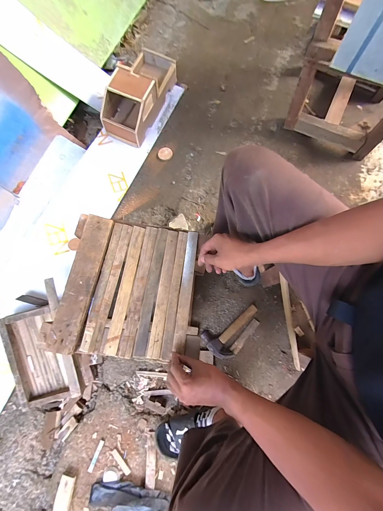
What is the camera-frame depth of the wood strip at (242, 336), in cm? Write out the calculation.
Edges: (257, 320), (232, 352)
Real size across the view ≈ 14.0 cm
Apparent size = √((257 − 232)² + (352 − 320)²) = 41 px
Focal length ≈ 230 px
Distance = focal length × real size ÷ apparent size = 230 × 14.0 ÷ 41 = 78.5 cm
